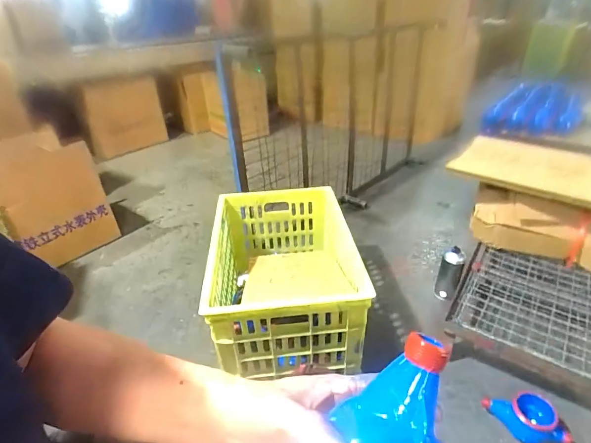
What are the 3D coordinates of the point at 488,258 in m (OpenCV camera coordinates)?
(0.566, 0.108, 1.042)

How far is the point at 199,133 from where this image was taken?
2.628 m

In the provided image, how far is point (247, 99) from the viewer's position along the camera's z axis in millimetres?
1243

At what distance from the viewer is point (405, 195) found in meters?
1.604

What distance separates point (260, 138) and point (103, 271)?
2.490 ft

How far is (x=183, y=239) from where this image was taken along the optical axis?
141.9 cm

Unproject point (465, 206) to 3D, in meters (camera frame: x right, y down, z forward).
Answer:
(0.696, -0.060, 1.461)

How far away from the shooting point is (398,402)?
211 millimetres

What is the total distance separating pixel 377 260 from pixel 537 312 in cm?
49.9

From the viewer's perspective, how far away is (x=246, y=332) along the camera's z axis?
75.5 cm

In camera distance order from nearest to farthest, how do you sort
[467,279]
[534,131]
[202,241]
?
1. [467,279]
2. [202,241]
3. [534,131]

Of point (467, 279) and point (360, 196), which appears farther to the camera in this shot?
point (360, 196)

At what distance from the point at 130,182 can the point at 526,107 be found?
7.232ft

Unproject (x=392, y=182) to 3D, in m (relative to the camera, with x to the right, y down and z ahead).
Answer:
(0.474, -0.190, 1.740)

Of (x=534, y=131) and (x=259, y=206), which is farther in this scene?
(x=534, y=131)

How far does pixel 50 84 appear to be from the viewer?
4.731 ft

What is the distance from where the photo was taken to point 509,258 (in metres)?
1.031

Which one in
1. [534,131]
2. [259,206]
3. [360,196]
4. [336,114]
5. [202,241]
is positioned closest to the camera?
[259,206]

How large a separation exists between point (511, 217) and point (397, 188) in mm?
701

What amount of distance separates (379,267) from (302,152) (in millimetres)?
515

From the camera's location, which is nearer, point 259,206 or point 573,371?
point 573,371

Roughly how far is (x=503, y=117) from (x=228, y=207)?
5.778 feet

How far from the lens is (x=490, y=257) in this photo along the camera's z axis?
3.418 feet
